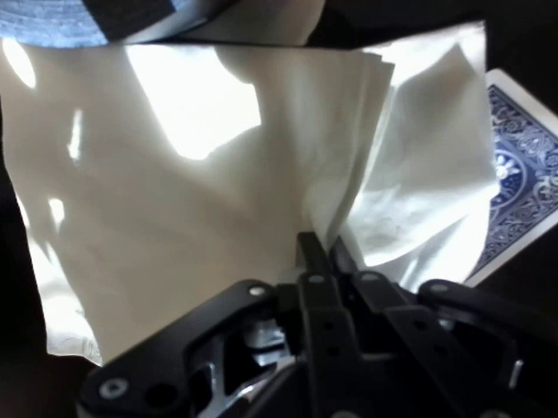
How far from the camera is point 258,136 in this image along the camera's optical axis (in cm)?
17.8

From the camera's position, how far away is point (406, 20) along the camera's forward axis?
0.160 metres

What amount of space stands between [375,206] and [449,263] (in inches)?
1.87

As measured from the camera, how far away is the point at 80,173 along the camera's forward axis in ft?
0.632

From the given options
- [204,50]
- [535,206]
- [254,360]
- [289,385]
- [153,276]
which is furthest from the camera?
[153,276]

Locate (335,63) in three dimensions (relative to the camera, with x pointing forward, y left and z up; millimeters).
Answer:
(164, -21, 55)

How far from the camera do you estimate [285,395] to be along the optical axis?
0.085m

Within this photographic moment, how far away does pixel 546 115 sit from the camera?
0.558ft

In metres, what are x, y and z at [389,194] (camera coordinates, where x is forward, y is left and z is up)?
(0.178, -0.045, 0.006)

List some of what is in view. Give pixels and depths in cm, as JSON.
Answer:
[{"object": "paper towel", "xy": [150, 192], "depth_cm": 19.4}, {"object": "playing card", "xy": [533, 169], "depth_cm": 18.0}]

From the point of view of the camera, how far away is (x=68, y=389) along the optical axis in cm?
26.0

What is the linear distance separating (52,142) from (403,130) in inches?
6.03

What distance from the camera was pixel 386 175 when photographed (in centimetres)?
17.6

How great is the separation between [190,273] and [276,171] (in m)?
0.069

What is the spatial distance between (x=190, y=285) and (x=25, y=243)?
94 millimetres

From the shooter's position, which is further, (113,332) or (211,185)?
(113,332)

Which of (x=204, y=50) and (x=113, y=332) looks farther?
(x=113, y=332)

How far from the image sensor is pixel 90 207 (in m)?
0.199
